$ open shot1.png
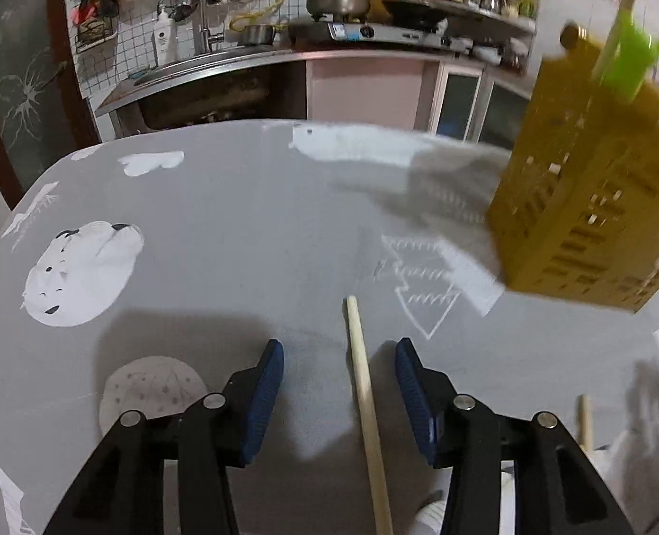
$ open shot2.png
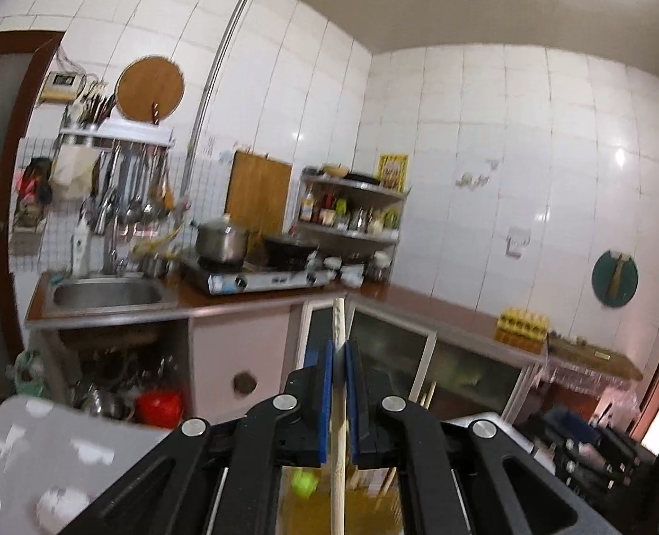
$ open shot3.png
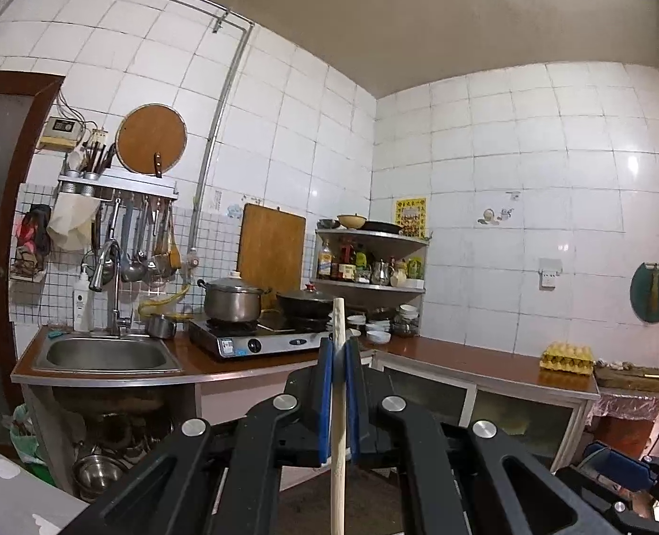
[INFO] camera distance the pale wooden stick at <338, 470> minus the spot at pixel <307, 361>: -103.8 centimetres
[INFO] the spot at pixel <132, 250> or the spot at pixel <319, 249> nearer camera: the spot at pixel <132, 250>
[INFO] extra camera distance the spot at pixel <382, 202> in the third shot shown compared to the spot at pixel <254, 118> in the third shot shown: 69.4 centimetres
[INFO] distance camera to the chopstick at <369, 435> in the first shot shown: 10.1 centimetres
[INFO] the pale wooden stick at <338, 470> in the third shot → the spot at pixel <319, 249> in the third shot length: 185.2 centimetres
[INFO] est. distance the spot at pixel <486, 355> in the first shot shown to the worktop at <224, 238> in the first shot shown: 15.7 centimetres
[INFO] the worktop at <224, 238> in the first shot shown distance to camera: 16.7 centimetres
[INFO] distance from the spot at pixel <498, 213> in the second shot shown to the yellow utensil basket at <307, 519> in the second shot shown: 185.9 centimetres
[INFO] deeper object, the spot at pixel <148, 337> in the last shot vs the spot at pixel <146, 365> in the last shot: the spot at pixel <148, 337> in the last shot
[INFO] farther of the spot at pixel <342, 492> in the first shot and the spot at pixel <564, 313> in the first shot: the spot at pixel <564, 313> in the first shot
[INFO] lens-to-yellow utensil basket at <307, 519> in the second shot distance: 22.3 centimetres
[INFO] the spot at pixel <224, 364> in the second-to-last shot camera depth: 116.5 centimetres
